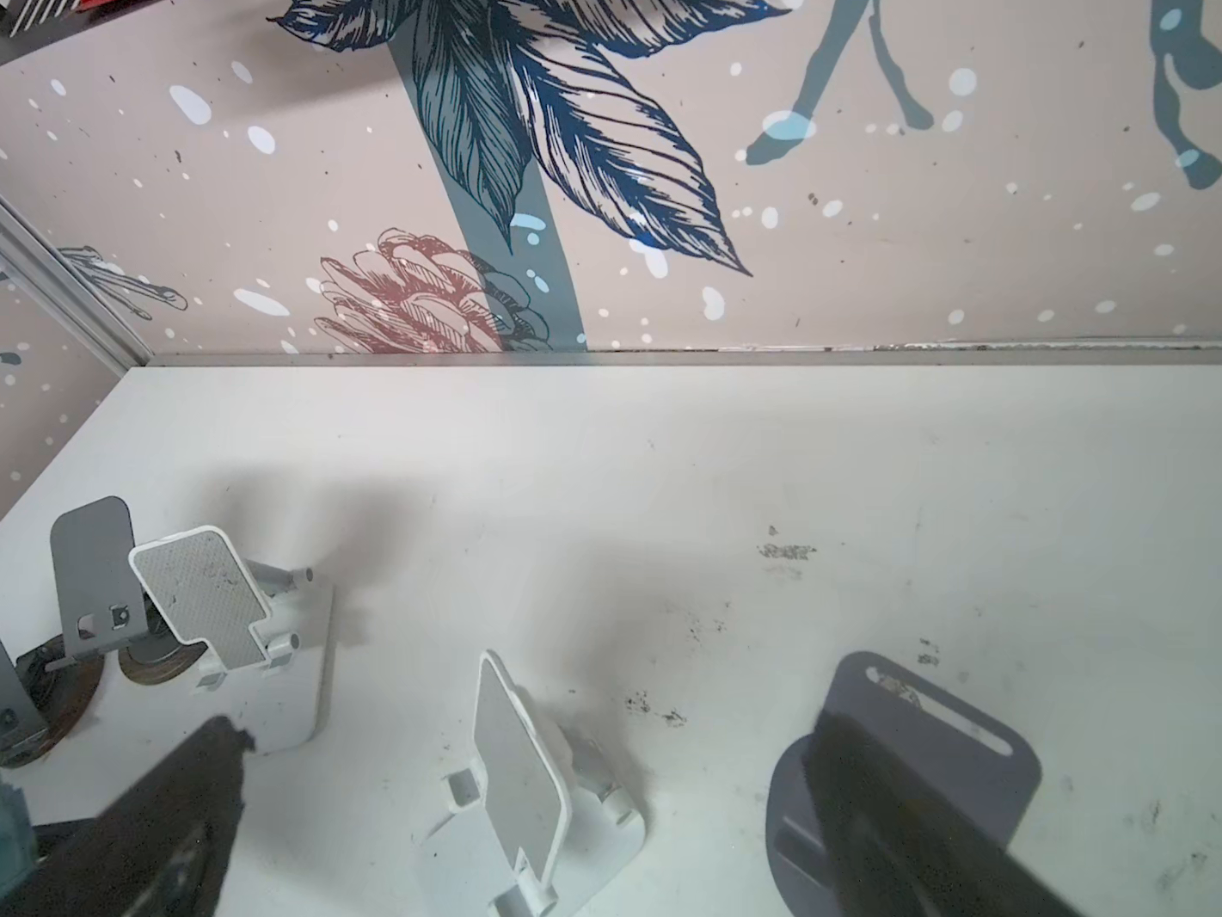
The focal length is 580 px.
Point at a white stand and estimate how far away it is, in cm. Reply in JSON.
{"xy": [523, 781], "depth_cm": 22.0}
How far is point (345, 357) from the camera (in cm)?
64.9
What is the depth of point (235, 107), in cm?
46.9
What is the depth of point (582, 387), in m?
0.482
